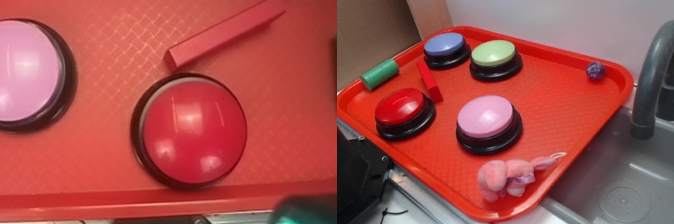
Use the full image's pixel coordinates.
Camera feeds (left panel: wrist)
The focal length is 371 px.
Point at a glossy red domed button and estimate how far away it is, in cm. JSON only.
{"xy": [191, 129], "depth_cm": 25.4}
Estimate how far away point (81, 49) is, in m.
0.292
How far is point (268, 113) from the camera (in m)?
0.291
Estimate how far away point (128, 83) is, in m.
0.291
